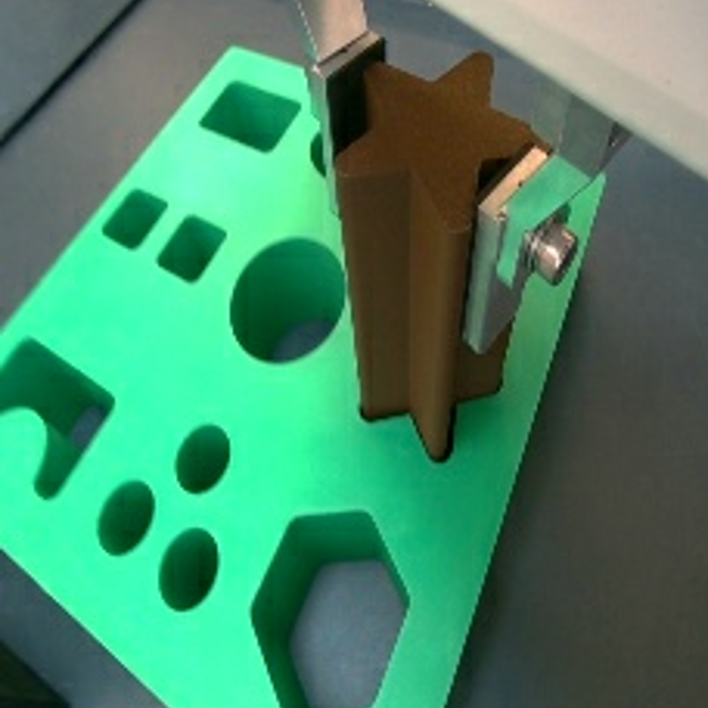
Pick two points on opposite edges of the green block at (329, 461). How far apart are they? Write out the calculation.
True size ≈ 22.5 cm
Endpoints: (58, 266), (486, 574)
Size in the image = √((486 − 58)² + (574 − 266)²) = 527 px
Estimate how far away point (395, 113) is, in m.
0.13
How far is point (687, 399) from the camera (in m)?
0.23
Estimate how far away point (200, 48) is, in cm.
39.0
